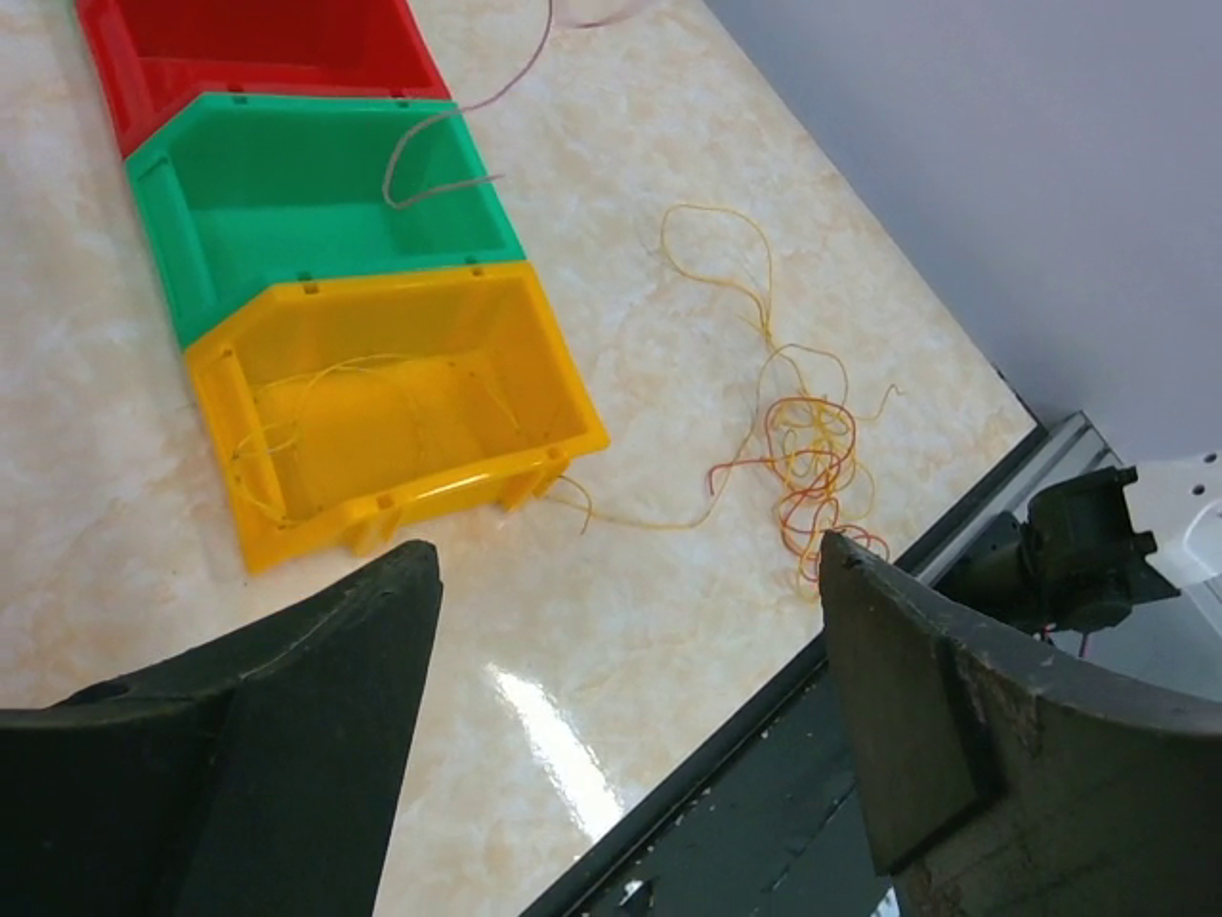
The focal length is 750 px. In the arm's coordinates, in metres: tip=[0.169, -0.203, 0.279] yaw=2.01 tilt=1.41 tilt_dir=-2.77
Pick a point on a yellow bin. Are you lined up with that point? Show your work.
Yellow bin: at (411, 501)
Going straight down, the gripper lands at: (394, 749)
Gap right in the image: about -0.020 m, ignoring height (the point only appears right of the landing spot because of the viewpoint)
Gap up in the image: about 0.093 m
Image right, in the arm's axes = (cos(yaw), sin(yaw)) = (cos(2.01), sin(2.01)) = (-0.425, 0.905)
Image up, in the arm's axes = (-sin(yaw), cos(yaw)) = (-0.905, -0.425)
Move = gap right * image right + gap up * image up = -0.020 * (-0.425, 0.905) + 0.093 * (-0.905, -0.425) = (-0.076, -0.058) m
Target = tip + move = (0.169, -0.203) + (-0.076, -0.058) = (0.093, -0.261) m
Length of the move = sqrt((-0.076)^2 + (-0.058)^2) = 0.096 m
Lined up (within 0.02 m)? 0.096 >= 0.02, so no
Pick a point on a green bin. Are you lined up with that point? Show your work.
Green bin: at (308, 201)
Going straight down, the gripper lands at: (394, 749)
Gap right in the image: about -0.107 m
Gap up in the image: about 0.313 m
Image right, in the arm's axes = (cos(yaw), sin(yaw)) = (cos(2.01), sin(2.01)) = (-0.425, 0.905)
Image up, in the arm's axes = (-sin(yaw), cos(yaw)) = (-0.905, -0.425)
Move = gap right * image right + gap up * image up = -0.107 * (-0.425, 0.905) + 0.313 * (-0.905, -0.425) = (-0.238, -0.230) m
Target = tip + move = (0.169, -0.203) + (-0.238, -0.230) = (-0.069, -0.433) m
Length of the move = sqrt((-0.238)^2 + (-0.230)^2) = 0.331 m
Lined up (within 0.02 m)? 0.331 >= 0.02, so no
